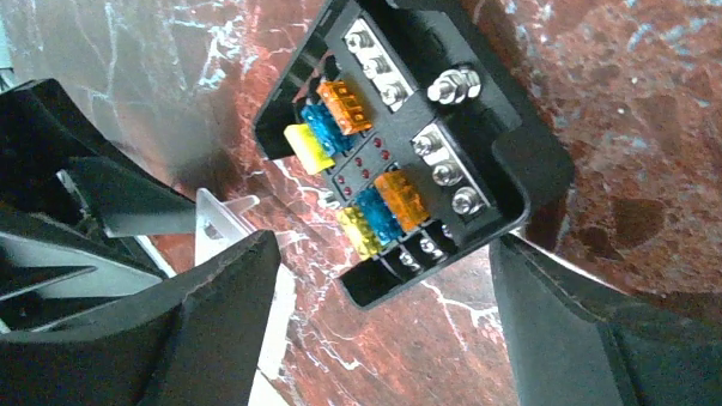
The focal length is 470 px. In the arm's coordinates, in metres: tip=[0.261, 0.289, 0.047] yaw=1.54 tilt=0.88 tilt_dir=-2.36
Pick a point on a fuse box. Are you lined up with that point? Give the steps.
Fuse box: at (413, 167)
Going straight down, the gripper lands at: (378, 234)
Offset right in the picture ≈ 0.011 m
Offset up in the picture ≈ 0.024 m
Picture right, in the arm's axes = (cos(yaw), sin(yaw)) = (cos(1.54), sin(1.54)) = (0.031, 1.000)
Picture up, in the arm's axes = (-sin(yaw), cos(yaw)) = (-1.000, 0.031)
Move = offset right * picture right + offset up * picture up = 0.011 * (0.031, 1.000) + 0.024 * (-1.000, 0.031) = (-0.024, 0.012) m
New position = tip + move = (0.261, 0.289) + (-0.024, 0.012) = (0.237, 0.301) m
Length of the move = sqrt((-0.024)^2 + 0.012^2) = 0.027 m
Lined up (within 0.02 m)? 0.027 >= 0.02, so no
